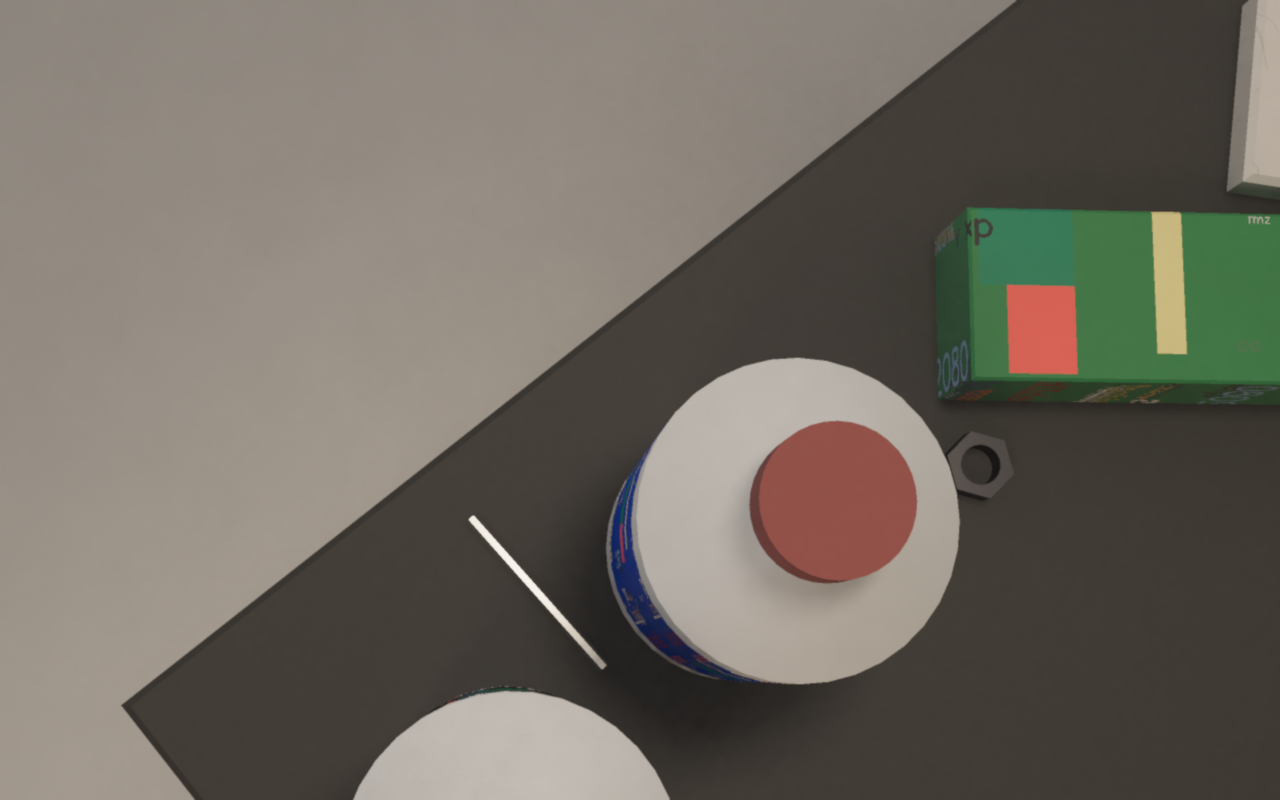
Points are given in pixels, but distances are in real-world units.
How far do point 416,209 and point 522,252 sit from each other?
0.089 metres

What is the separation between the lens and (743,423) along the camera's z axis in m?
0.370

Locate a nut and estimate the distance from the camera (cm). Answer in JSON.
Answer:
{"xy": [996, 460], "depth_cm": 48.5}

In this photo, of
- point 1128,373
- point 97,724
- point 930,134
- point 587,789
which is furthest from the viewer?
point 97,724

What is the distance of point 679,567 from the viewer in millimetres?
372

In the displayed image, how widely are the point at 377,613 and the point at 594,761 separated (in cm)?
13.8

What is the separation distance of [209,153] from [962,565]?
1.035 meters

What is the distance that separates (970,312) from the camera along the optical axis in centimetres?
46.0

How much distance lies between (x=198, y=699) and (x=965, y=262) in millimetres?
226

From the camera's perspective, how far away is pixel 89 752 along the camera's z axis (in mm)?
1331

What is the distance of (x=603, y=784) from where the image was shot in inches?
13.55

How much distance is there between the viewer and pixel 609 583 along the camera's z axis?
47.8 centimetres

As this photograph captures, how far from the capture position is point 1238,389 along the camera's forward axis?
472 mm

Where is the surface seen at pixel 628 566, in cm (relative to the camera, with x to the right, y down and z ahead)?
(-0.3, 3.8, 41.5)

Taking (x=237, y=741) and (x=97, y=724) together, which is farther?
(x=97, y=724)

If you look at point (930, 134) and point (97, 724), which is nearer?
point (930, 134)

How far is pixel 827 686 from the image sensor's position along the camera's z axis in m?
0.478

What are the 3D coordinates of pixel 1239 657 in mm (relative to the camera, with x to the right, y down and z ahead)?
(161, 69, 489)
